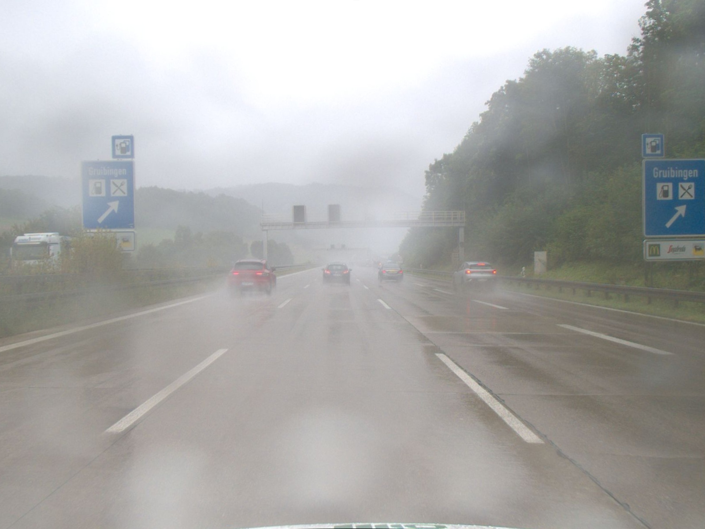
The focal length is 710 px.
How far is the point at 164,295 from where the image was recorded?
89.1 feet

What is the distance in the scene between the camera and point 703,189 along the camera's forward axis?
2683 cm

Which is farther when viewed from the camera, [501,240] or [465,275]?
[501,240]

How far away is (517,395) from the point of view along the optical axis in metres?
8.45

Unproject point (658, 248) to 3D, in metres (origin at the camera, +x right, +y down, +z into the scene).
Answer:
(11.56, -0.56, 26.82)

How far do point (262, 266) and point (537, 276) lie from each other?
24.7m

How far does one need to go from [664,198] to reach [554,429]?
891 inches

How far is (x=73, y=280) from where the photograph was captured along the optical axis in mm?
26494

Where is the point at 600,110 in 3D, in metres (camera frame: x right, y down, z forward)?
(9.54, -5.65, 27.30)

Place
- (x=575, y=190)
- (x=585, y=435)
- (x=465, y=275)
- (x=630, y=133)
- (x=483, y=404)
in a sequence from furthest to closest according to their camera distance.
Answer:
1. (x=465, y=275)
2. (x=575, y=190)
3. (x=630, y=133)
4. (x=483, y=404)
5. (x=585, y=435)

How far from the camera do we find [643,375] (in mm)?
25704

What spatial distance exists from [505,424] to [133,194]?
22.5 m

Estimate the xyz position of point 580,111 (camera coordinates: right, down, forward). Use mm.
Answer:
(8773, -5623, 27371)

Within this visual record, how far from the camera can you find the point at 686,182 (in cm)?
2680

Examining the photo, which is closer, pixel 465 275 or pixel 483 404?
pixel 483 404

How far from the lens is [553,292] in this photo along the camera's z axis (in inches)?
1334

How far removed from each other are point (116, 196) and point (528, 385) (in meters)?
21.3

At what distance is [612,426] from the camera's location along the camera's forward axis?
22.6 feet

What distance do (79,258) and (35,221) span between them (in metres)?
2.02

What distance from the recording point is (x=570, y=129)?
27514mm

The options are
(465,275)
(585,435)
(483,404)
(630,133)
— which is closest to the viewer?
(585,435)

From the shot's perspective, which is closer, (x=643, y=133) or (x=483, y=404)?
(x=483, y=404)

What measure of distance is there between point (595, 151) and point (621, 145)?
941 millimetres
